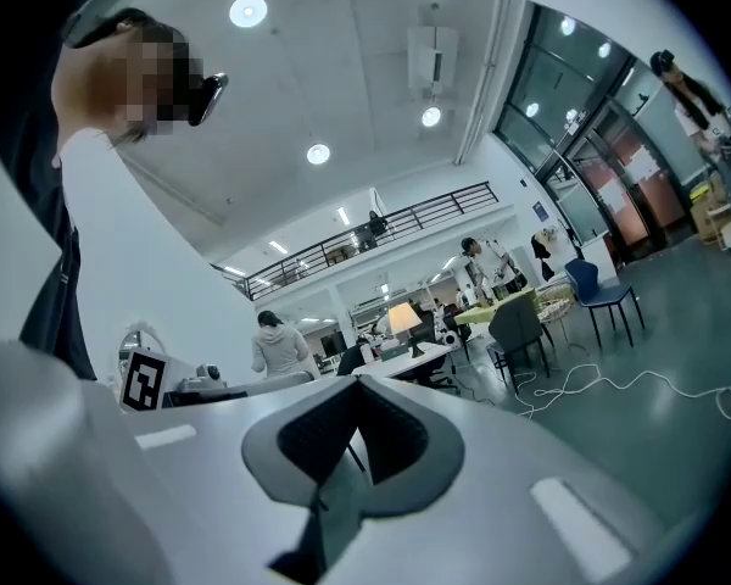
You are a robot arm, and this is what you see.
Q1. What distance is there between the spot at (216, 167) and the spot at (235, 215)? In metres, please. Digits only.
A1. 1.83

Q2. What distance is there between the spot at (212, 171) and the spot at (260, 159)? In metres, please. Digits only.
A2. 1.33

Q3. What distance is there between the spot at (199, 361) and the spot at (455, 357)? In metres, please. Digits only.
A3. 3.72

Q4. Could you estimate how far the spot at (455, 357) is from the camera? In metres, please. Digits only.
A4. 3.09

Q5. Which lies at a shorter distance from the camera: the spot at (199, 361) or the spot at (386, 145)?
A5. spot at (199, 361)

Q6. Pick the nearer of the spot at (216, 167) and the spot at (235, 215).
A6. spot at (216, 167)

Q7. What depth does the camera see the spot at (260, 159) at? In metres, please. Digits only.
A7. 3.74

